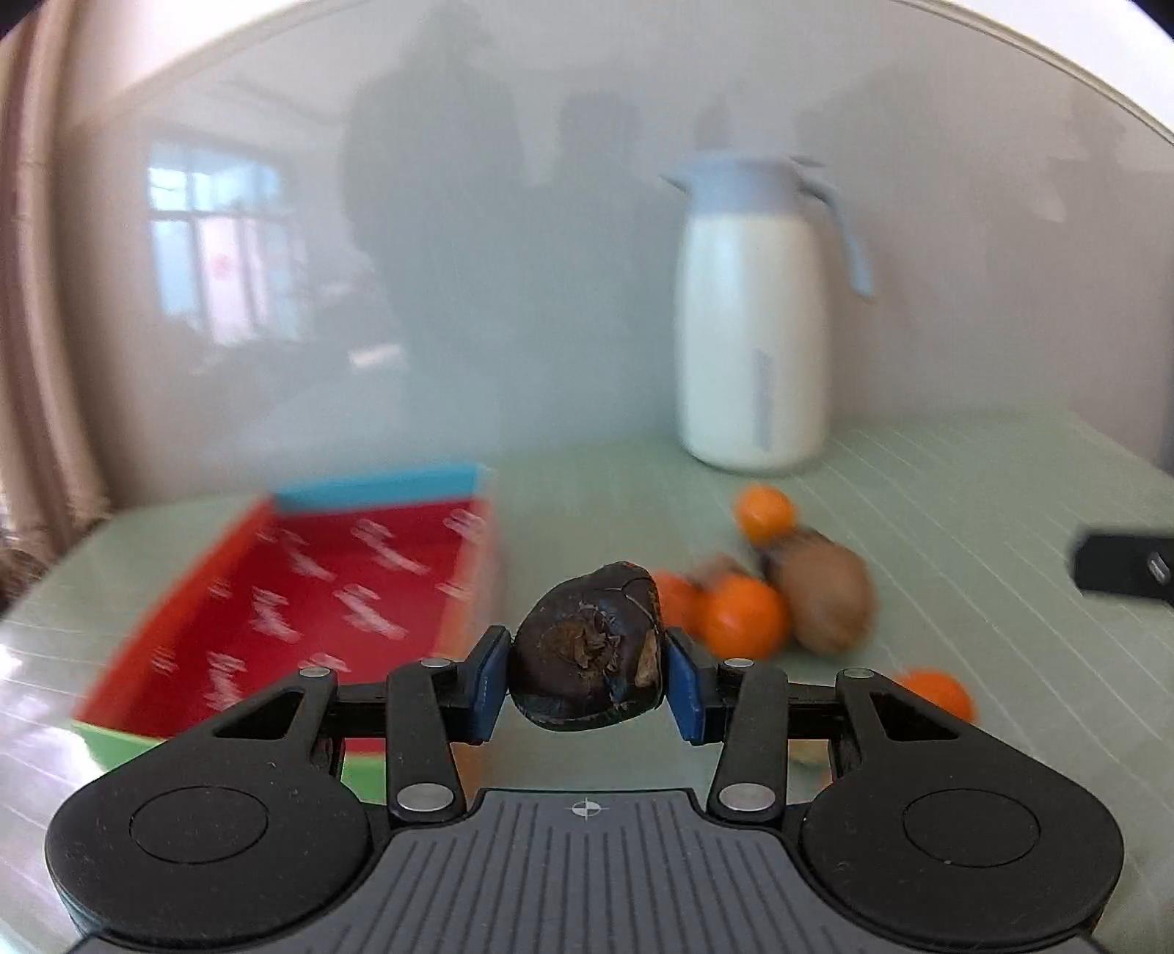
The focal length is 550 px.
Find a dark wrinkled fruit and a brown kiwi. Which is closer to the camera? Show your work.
Dark wrinkled fruit: pixel (588, 645), depth ≈ 11.7 cm
Brown kiwi: pixel (825, 598), depth ≈ 21.6 cm
Depths: 11.7 < 21.6
Closer: dark wrinkled fruit
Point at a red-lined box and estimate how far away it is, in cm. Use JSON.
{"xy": [316, 594], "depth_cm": 31.4}
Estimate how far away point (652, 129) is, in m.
0.42
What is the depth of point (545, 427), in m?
0.53
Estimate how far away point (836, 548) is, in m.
0.24
